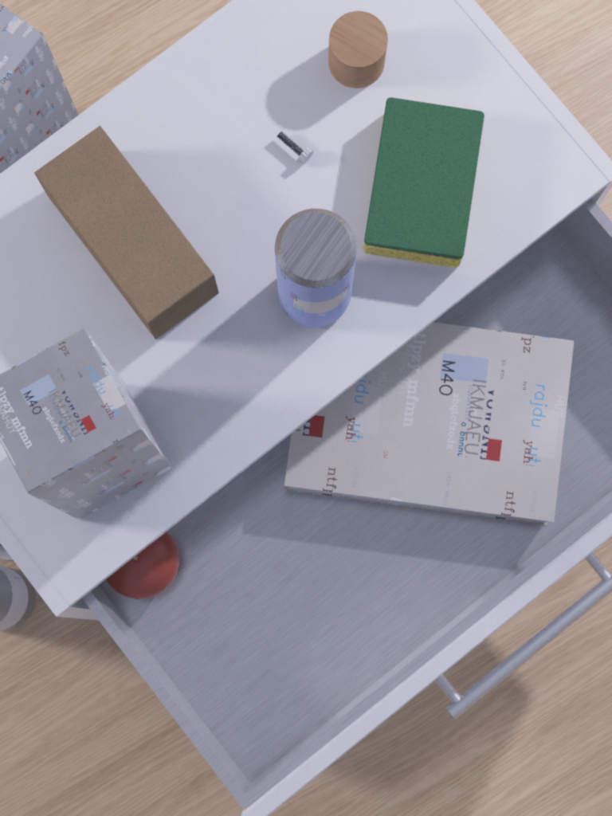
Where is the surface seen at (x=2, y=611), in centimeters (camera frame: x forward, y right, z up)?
(130.6, -26.0, -17.5)

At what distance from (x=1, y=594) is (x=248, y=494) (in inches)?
9.88

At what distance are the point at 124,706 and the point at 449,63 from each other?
673 mm

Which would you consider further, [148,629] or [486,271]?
[148,629]

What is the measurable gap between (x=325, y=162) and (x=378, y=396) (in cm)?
18.6

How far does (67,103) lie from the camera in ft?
4.53

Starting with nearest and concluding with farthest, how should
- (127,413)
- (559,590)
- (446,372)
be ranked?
(127,413) < (446,372) < (559,590)

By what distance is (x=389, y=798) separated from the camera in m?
1.42

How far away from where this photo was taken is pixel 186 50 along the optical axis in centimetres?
113.8

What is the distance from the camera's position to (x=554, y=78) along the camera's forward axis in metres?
1.52

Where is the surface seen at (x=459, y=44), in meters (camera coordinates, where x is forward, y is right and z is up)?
(1.139, 0.115, 0.272)

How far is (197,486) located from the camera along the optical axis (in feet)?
3.57

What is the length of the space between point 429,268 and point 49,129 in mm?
449

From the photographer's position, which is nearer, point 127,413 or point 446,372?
point 127,413

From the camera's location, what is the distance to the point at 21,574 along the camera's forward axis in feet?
4.68

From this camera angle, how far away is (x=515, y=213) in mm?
1119

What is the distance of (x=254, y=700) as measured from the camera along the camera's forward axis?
118.1 cm
